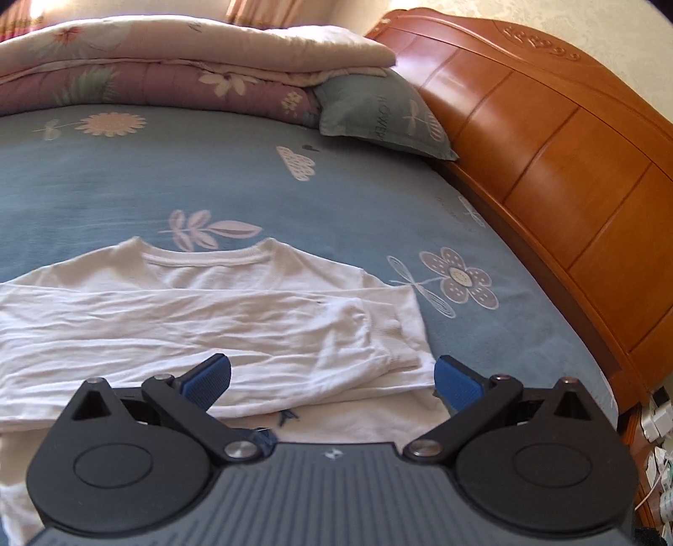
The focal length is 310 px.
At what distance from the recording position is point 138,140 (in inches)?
16.92

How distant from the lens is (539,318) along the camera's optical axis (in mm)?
514

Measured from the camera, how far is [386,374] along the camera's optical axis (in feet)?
0.936

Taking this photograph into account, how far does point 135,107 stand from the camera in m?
0.521

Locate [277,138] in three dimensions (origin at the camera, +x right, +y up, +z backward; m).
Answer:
(-0.119, 0.312, -0.617)

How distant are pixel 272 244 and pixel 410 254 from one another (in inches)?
9.26

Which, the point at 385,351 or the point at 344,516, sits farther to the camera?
the point at 385,351

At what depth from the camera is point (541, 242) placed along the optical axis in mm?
648

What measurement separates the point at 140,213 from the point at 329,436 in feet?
1.066

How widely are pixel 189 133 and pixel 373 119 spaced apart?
43.4 centimetres

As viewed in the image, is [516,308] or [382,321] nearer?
[382,321]

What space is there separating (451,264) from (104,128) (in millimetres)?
694

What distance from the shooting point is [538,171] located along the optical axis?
644 mm

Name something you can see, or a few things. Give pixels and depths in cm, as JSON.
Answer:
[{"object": "bed", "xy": [126, 177], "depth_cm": 35.6}]

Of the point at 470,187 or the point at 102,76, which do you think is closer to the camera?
the point at 102,76

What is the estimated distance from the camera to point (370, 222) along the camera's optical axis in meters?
0.506

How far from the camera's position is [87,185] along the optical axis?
312mm

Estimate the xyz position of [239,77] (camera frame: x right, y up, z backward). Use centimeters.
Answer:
(-23.1, 50.6, -62.3)
